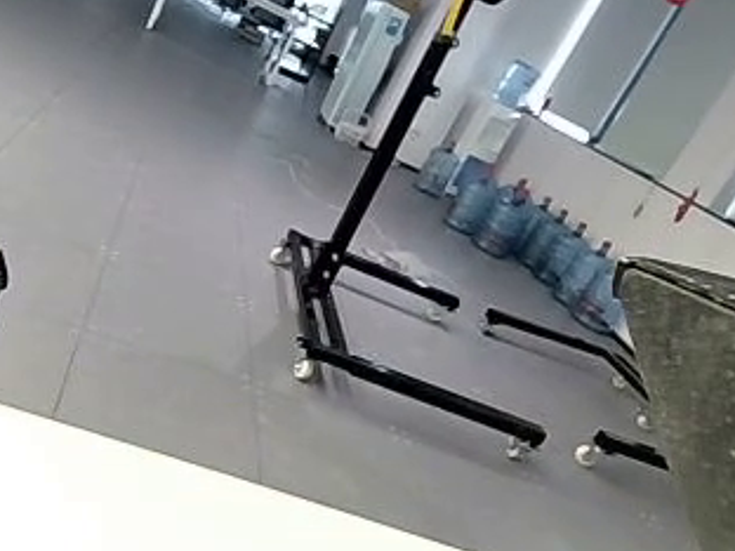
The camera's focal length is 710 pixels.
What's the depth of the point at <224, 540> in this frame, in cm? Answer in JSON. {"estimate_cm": 44.7}
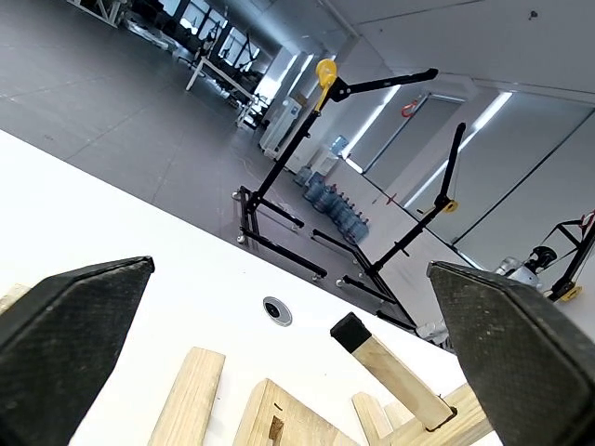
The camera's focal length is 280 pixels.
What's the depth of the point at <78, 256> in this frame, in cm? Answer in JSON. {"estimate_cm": 29.6}
